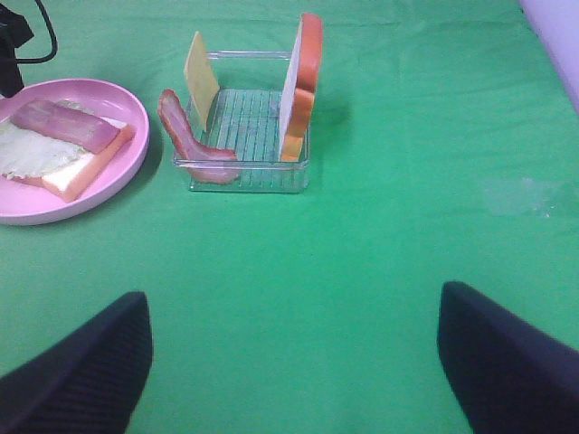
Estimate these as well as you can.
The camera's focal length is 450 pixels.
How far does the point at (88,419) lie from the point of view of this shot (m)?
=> 0.085 meters
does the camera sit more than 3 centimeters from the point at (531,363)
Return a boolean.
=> True
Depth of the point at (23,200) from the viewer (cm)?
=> 45.1 centimeters
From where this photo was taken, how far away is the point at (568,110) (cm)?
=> 54.1 centimeters
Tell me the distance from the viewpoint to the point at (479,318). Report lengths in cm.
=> 9.8 centimeters
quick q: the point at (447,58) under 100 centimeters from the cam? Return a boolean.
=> True
